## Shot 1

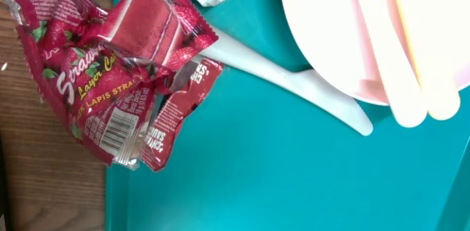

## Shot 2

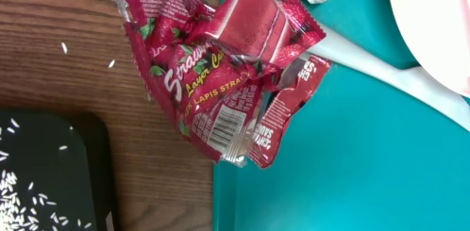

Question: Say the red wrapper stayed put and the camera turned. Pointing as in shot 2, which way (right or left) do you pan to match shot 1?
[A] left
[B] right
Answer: [B]

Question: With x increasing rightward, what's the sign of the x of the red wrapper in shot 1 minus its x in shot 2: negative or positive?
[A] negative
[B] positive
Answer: [A]

